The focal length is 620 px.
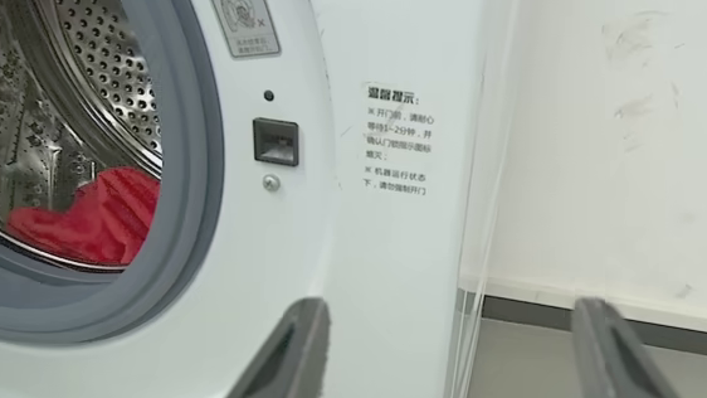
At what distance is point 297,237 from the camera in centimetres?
34.0

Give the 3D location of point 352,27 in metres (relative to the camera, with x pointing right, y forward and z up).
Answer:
(0.000, 0.268, 0.070)

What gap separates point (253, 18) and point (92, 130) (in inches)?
22.92

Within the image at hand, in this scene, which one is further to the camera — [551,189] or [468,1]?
[551,189]

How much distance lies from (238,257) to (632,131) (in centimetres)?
64.7

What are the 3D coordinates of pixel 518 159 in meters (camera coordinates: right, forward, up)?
(0.236, 0.880, 0.059)

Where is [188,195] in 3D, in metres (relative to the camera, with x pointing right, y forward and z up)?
(-0.088, 0.350, 0.001)

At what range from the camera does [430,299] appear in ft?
1.017

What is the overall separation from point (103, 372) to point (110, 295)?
0.237 ft

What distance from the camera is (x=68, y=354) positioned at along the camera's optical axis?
1.435 feet

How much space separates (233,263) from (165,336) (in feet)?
0.271

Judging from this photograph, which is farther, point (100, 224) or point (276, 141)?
point (100, 224)

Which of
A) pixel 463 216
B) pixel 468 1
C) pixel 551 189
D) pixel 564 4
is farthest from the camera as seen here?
pixel 551 189

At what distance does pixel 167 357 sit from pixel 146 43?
0.654 ft

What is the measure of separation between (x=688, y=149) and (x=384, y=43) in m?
0.689

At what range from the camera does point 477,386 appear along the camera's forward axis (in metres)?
0.850

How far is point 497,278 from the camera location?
3.166 ft

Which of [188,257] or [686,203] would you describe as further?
[686,203]

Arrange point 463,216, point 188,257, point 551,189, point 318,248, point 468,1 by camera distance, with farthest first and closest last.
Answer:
point 551,189 → point 188,257 → point 318,248 → point 463,216 → point 468,1

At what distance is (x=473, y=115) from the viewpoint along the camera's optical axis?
26.8cm

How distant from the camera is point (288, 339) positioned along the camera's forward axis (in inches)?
3.89

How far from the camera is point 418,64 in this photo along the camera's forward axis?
0.871ft

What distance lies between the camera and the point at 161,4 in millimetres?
310
